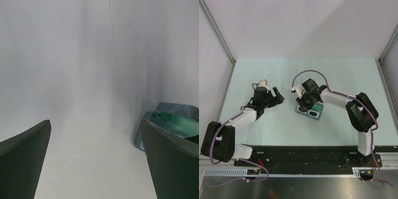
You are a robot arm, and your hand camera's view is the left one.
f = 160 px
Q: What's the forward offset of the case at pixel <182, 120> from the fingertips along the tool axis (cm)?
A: 4.4 cm
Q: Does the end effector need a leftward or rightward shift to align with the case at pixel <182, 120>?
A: right
